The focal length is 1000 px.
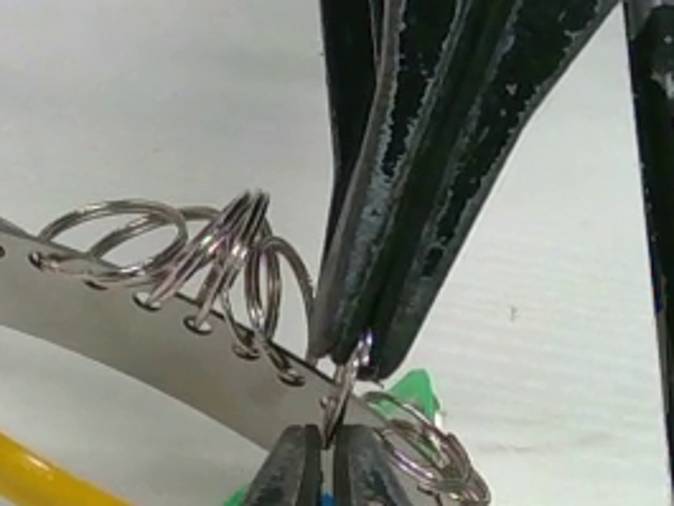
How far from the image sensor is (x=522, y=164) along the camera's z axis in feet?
1.032

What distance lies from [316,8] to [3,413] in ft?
0.550

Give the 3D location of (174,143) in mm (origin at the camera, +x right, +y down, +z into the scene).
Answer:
(-48, -32, 296)

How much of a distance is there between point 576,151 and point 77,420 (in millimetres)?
177

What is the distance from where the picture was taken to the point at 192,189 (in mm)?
288

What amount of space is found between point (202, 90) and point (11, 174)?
0.063m

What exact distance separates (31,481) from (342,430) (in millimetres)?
73

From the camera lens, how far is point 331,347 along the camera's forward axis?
13.3 cm

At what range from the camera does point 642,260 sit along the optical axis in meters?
0.302

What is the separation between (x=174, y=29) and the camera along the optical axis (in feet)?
1.047

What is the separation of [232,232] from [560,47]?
0.187 ft

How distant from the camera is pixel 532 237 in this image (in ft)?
0.984

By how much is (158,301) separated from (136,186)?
5.82 inches

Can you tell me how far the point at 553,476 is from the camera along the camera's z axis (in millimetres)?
260

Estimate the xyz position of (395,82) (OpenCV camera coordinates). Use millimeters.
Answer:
(7, -19, 116)

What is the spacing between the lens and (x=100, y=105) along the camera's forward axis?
0.980ft

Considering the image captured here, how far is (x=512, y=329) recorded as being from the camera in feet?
0.924

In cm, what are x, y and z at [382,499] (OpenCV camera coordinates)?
(0.5, 2.7, 10.8)
